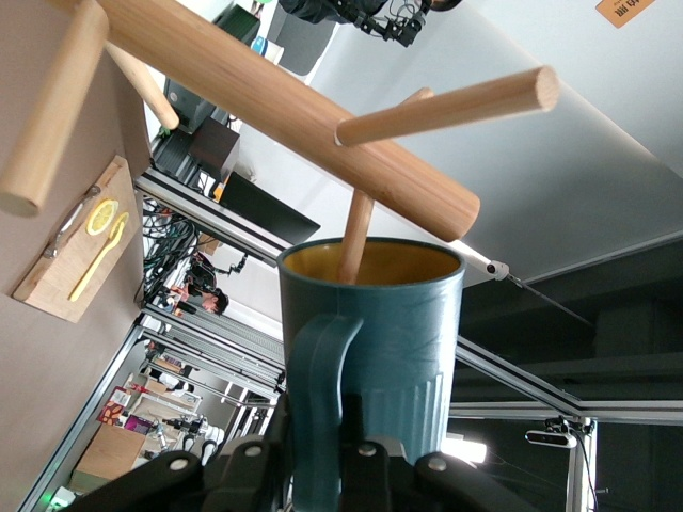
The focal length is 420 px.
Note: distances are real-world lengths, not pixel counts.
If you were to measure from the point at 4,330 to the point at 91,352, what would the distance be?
77.2 centimetres

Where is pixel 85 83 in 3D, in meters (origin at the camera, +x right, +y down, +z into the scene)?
(-0.075, -0.051, 0.119)

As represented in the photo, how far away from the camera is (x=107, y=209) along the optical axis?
0.63 metres

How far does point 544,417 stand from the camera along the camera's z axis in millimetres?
1136

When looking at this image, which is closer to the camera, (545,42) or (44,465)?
(44,465)

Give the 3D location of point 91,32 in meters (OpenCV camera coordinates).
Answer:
(-0.078, -0.070, 0.126)

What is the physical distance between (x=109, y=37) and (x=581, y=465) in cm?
120.4

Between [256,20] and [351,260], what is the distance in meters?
0.78

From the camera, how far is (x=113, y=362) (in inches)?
82.89

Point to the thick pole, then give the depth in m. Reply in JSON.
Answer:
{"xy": [288, 117], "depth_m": 0.150}

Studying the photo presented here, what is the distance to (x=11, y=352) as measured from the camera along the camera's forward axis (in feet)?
2.04

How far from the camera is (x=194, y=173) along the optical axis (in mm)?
904

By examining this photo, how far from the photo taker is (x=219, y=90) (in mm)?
146

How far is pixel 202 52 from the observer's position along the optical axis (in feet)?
0.46

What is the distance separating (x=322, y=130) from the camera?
0.501 feet

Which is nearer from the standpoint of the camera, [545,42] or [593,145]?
[545,42]

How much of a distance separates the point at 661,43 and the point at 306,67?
1.86 meters
